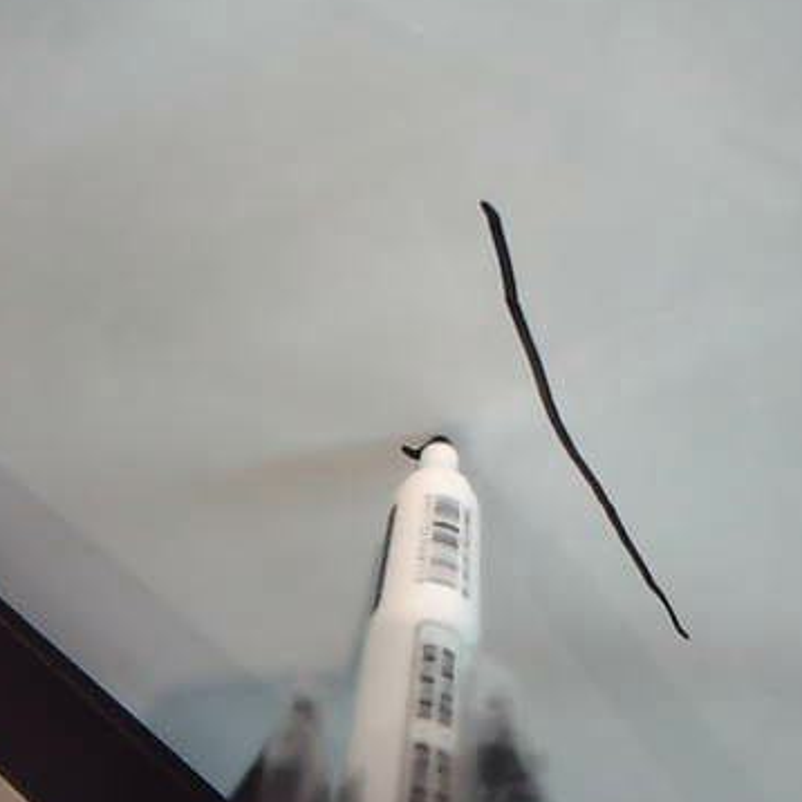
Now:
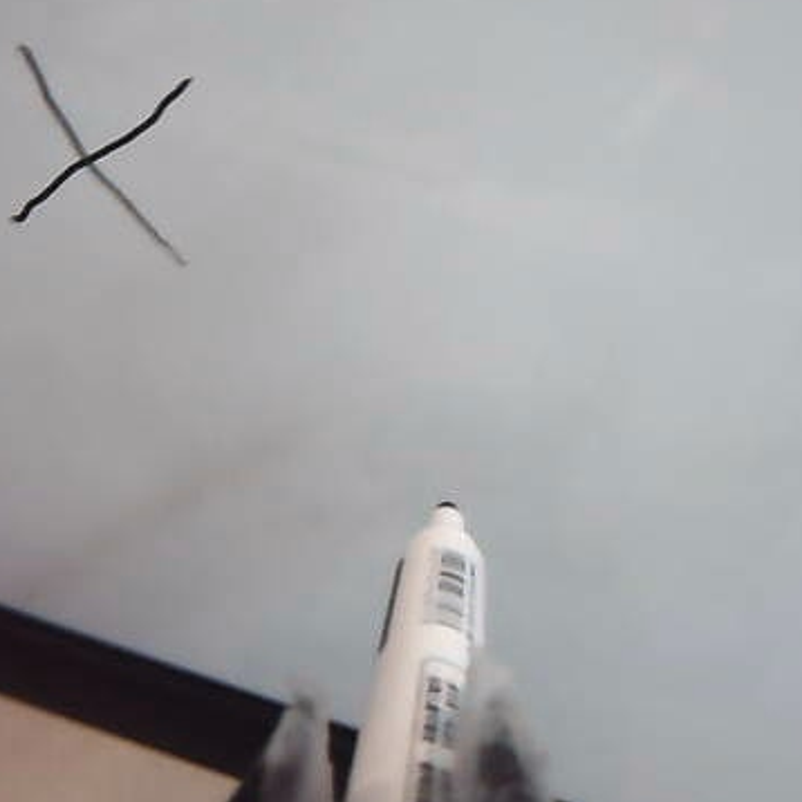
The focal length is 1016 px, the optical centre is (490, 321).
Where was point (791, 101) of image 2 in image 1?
out of view
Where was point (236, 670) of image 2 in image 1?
out of view
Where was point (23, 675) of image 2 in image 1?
out of view
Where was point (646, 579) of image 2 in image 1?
out of view
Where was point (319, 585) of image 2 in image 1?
out of view
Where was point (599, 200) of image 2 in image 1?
out of view
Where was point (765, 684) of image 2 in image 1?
out of view
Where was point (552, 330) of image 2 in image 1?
out of view
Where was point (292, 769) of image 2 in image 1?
on the gripper
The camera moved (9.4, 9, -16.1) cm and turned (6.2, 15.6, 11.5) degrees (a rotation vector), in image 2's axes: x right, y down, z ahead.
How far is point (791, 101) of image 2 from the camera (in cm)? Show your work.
Same point in image 1: out of view, so can't triangulate
Depth ≈ 26.9 cm
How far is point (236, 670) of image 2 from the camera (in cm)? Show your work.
Same point in image 1: out of view, so can't triangulate
Depth ≈ 40.5 cm
